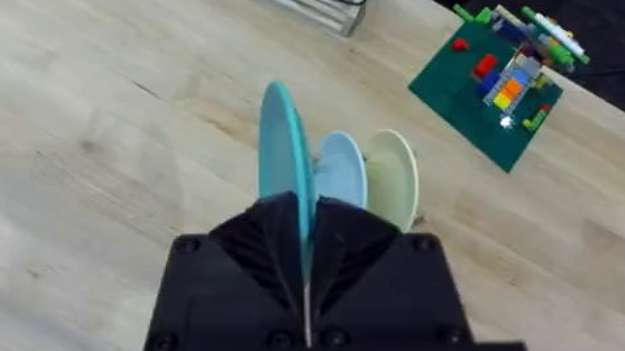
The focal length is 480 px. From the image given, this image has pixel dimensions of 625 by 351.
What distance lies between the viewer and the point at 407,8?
62.7cm

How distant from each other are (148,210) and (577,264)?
49.0cm

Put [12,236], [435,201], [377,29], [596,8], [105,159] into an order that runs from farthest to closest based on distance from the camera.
[596,8]
[377,29]
[435,201]
[105,159]
[12,236]

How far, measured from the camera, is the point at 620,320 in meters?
0.561

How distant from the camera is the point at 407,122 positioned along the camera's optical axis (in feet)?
1.883

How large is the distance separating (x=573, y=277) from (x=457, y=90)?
25.9 cm

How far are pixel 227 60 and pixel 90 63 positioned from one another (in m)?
0.145

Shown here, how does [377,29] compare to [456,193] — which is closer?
[456,193]

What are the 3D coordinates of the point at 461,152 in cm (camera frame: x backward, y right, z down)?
(-57.9, 17.9, -2.9)

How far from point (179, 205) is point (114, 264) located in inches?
3.21

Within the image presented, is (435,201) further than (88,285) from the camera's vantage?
Yes

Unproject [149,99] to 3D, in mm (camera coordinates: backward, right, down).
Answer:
(-505, -174, -81)

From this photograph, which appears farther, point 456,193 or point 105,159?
point 456,193

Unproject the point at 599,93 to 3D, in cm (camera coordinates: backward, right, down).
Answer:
(-183.9, 109.4, -31.5)

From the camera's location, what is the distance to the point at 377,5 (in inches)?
24.26

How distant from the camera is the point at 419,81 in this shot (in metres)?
0.594

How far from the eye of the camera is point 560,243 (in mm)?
573

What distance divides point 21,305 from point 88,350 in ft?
0.233

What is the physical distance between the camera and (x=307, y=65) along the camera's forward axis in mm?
564

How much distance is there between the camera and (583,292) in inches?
22.05

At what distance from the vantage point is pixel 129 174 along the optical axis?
18.73 inches

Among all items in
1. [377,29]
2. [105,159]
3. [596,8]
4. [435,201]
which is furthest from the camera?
[596,8]

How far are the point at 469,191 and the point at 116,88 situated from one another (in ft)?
1.350
